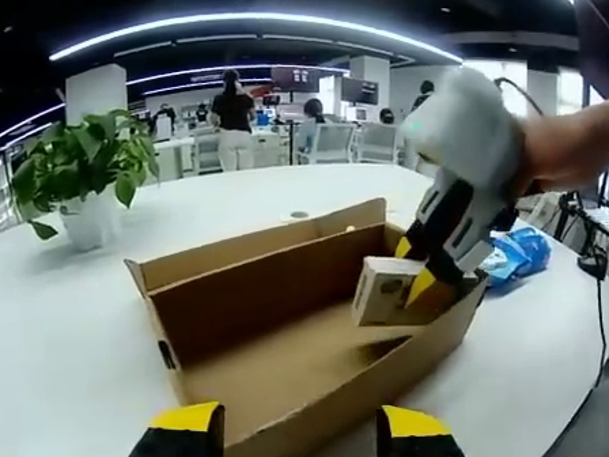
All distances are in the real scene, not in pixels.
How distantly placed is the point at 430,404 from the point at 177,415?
224 mm

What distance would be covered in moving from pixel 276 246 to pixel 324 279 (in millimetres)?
143

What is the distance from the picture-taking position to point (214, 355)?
0.854 ft

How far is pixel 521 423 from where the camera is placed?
164 mm

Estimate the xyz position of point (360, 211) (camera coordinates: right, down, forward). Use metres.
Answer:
(0.081, -0.026, 0.410)

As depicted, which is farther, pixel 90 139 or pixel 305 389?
pixel 90 139

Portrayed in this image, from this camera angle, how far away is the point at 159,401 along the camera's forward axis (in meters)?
0.203

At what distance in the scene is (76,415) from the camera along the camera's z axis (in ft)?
0.544

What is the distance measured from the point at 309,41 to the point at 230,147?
10.648ft

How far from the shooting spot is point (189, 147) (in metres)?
2.960

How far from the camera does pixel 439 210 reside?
0.242 metres

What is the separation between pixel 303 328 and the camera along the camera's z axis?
30.2 centimetres

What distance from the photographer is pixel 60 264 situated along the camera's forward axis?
1.448 feet

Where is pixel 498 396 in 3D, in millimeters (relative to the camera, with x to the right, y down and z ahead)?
(197, 157, 200)

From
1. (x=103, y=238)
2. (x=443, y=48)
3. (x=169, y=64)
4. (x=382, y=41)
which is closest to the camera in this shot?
(x=103, y=238)

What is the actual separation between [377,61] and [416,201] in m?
5.548

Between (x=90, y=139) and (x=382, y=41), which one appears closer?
(x=90, y=139)
